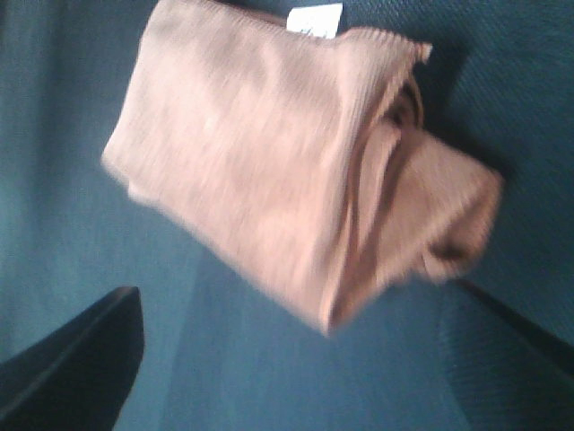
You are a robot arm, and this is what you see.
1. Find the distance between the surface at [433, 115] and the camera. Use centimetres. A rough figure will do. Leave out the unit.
18
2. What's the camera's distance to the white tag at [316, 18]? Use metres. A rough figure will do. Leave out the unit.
0.20
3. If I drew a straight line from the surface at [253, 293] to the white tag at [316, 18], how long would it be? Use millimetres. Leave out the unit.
138
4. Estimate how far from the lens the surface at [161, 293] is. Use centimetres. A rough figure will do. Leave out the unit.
28
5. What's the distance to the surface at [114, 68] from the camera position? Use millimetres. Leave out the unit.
279
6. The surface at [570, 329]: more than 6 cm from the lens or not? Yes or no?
yes
